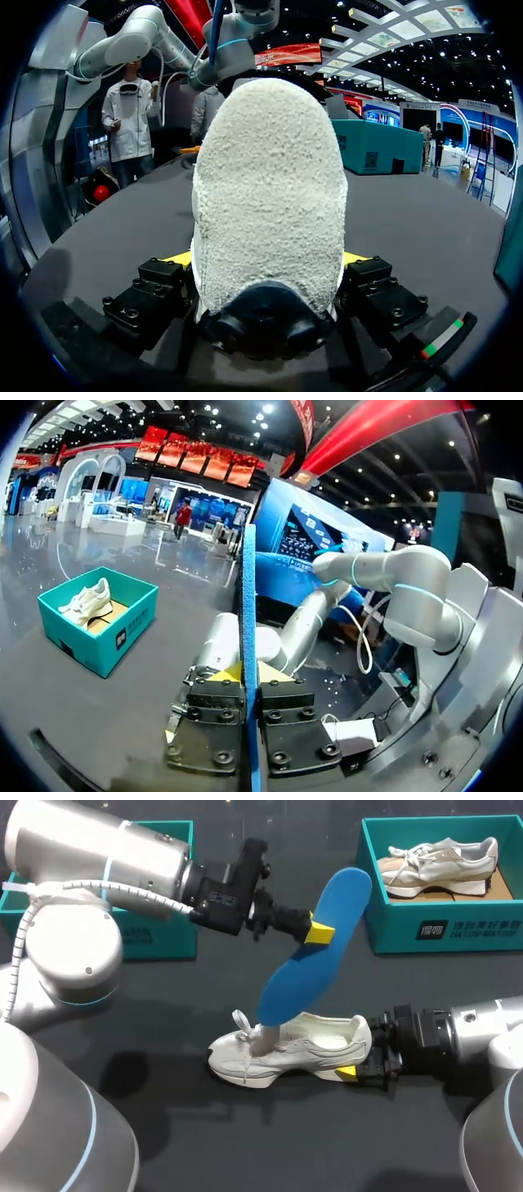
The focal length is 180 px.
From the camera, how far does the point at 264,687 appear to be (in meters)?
0.09

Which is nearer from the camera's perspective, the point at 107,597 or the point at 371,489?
the point at 107,597

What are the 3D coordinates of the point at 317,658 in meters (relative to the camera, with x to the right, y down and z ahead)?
(0.756, 0.830, 2.285)

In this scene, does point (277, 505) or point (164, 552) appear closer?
point (277, 505)

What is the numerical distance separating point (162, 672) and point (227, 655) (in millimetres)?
228

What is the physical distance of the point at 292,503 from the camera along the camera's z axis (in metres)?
1.88

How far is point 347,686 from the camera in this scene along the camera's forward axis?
1.87 metres

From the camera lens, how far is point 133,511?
168.84 inches

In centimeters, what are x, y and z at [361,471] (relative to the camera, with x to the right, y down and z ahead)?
(346.7, -424.5, 456.9)

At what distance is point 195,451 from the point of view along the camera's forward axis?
5263mm

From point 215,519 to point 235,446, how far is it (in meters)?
3.07

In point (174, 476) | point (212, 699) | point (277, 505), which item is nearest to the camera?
point (212, 699)

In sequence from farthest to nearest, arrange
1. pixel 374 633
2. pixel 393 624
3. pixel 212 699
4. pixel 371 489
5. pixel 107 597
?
1. pixel 371 489
2. pixel 374 633
3. pixel 107 597
4. pixel 393 624
5. pixel 212 699

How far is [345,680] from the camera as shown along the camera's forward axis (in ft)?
6.42

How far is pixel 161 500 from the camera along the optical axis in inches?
224.18

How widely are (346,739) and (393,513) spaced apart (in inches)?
318.70

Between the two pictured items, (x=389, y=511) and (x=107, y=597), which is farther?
(x=389, y=511)

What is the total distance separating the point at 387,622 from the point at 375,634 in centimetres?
364.5

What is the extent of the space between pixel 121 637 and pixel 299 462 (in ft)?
20.73

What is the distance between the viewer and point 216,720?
0.07 m

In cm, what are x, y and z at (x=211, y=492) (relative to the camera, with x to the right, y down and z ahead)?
(-189.5, -400.7, 611.5)

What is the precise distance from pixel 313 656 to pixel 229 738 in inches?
97.65

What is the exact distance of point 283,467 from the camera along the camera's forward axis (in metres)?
5.54
